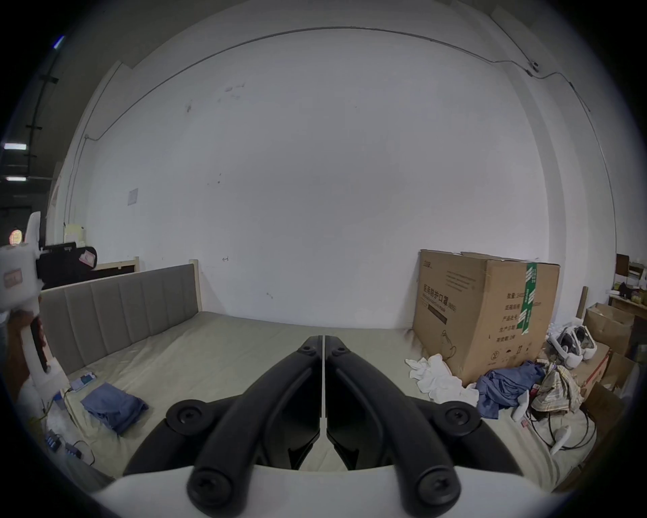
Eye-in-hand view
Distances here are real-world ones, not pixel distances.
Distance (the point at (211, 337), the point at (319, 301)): 67 centimeters
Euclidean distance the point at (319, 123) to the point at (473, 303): 129 centimeters
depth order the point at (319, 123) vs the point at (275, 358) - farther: the point at (319, 123)
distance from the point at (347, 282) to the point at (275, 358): 59 centimeters
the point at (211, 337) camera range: 87 centimeters
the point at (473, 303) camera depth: 51 centimeters
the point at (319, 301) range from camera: 116 centimeters
